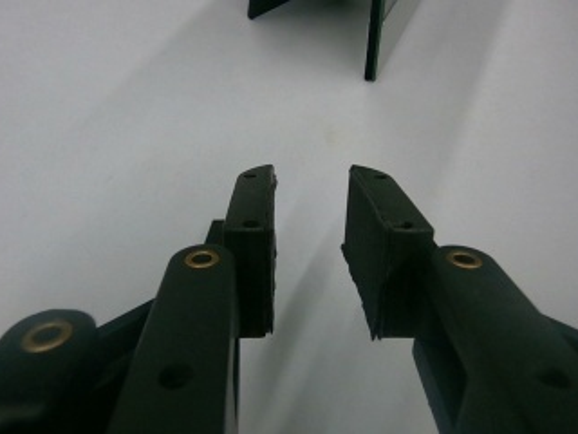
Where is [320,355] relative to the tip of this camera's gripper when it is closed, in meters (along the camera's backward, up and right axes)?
(-0.007, -0.040, 0.000)

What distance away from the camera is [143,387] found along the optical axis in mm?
49

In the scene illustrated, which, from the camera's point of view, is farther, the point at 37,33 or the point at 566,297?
the point at 37,33

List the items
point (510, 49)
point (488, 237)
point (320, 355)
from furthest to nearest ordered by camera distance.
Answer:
point (510, 49), point (488, 237), point (320, 355)

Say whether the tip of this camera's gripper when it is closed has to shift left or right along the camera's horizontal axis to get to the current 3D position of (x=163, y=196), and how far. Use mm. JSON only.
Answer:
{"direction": "left", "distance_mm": 55}

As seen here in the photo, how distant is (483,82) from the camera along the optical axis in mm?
194

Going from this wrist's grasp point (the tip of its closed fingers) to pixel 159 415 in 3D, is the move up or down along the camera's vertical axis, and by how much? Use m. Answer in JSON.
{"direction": "down", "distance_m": 0.021}

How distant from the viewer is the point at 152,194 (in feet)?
0.470

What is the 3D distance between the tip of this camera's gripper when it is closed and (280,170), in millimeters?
48

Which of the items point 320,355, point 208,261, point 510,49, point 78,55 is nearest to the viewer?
point 208,261

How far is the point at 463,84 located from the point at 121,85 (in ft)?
0.525

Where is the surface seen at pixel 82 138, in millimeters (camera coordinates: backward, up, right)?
(-153, 31, -81)

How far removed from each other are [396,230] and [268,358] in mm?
61

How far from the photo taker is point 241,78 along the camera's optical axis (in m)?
0.179

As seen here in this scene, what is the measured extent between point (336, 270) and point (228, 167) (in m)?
0.058

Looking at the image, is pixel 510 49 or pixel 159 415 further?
pixel 510 49

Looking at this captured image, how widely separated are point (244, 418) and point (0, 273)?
89 millimetres

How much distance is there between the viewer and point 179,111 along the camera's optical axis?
6.51 inches

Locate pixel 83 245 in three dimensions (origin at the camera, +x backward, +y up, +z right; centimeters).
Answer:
(-13.0, -0.9, -6.9)

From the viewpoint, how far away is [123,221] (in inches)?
5.37

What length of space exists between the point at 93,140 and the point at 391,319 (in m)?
0.131

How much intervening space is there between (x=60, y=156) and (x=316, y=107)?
0.346 ft

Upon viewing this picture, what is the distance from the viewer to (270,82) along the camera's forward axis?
0.179 m

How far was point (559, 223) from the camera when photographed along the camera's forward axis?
0.504 feet

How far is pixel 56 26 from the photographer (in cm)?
18.6

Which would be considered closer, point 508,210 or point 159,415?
point 159,415

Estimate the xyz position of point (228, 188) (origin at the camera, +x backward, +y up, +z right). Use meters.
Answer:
(-0.147, 0.011, -0.023)
